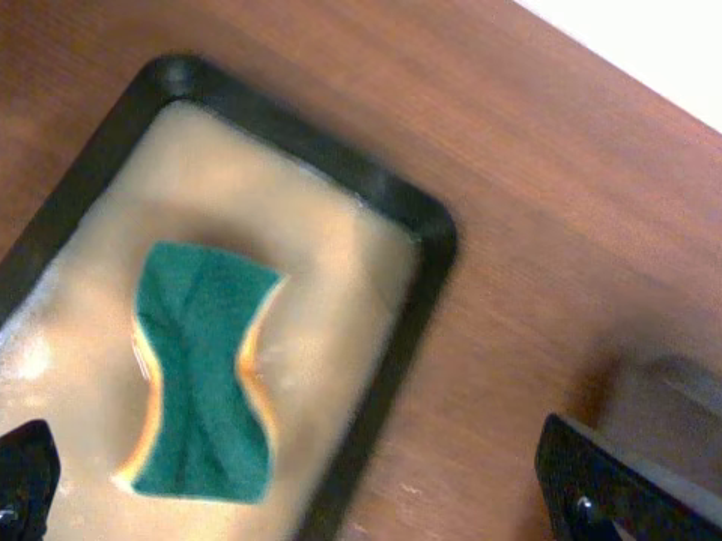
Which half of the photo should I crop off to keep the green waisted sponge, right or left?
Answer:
Right.
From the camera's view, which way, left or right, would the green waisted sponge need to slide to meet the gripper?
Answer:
Right.
